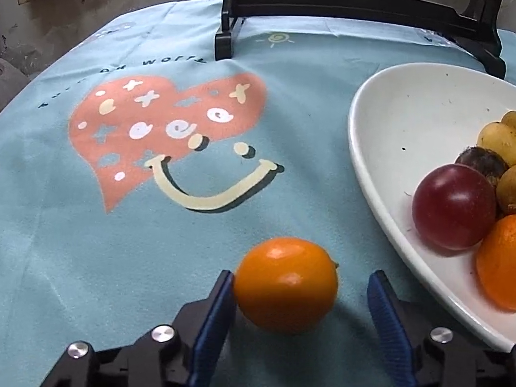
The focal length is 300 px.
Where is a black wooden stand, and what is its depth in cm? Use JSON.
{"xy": [351, 10], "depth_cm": 31.3}
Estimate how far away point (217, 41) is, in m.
0.27
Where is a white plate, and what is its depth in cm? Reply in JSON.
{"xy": [400, 108], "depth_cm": 20.1}
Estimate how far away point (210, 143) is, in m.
0.18
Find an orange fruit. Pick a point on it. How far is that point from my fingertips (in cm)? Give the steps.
Where the fingertips would meet: at (300, 277), depth ~ 13.1 cm
Orange fruit: at (285, 284), depth ~ 9.8 cm
Ahead = object depth - fingertip depth = 9.8 - 13.1 = -3.3 cm
Right of the fingertips ~ -0.5 cm
Down from the fingertips ~ -0.6 cm
Straight-line distance = sqrt(ahead**2 + right**2 + down**2) = sqrt((-3.3)**2 + (-0.5)**2 + (-0.6)**2) = 3.4 cm
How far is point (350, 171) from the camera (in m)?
0.17
